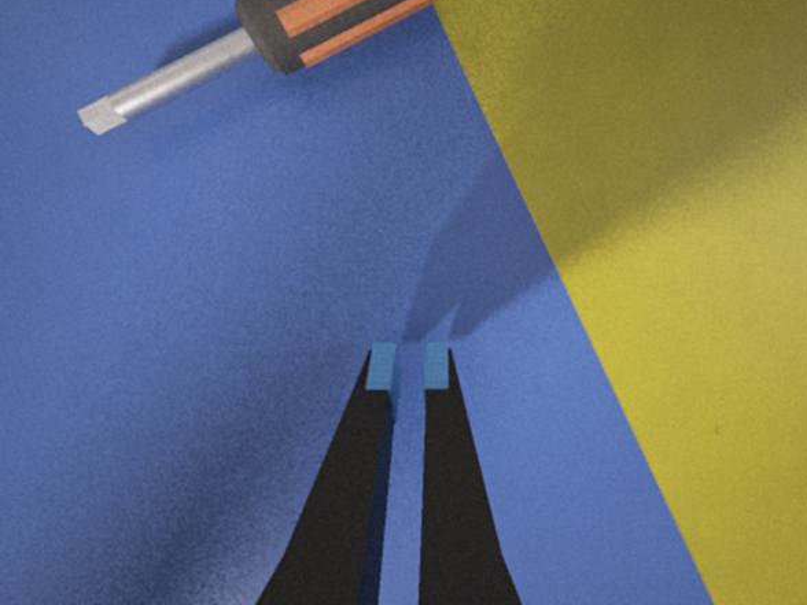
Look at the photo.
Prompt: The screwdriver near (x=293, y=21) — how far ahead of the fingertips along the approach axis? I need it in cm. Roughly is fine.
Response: 5 cm.

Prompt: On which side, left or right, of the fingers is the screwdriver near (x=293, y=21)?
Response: Left.

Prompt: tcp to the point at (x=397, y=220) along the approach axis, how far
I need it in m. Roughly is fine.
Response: 0.04 m.

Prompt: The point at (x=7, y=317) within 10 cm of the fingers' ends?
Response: No.

